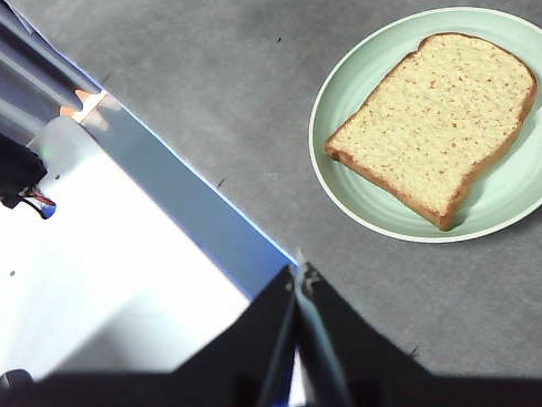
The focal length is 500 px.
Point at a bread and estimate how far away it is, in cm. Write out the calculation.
Location: (447, 112)
Edge pixels: (384, 189), (491, 43)
Apparent span = √((491 - 384)² + (189 - 43)²) = 181 px
Real span ≈ 14.1 cm
Depth = focal length · real span / apparent span = 500 · 14.1 / 181 = 39.0 cm
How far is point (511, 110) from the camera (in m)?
0.357
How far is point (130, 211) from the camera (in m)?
0.472
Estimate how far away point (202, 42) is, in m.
0.530
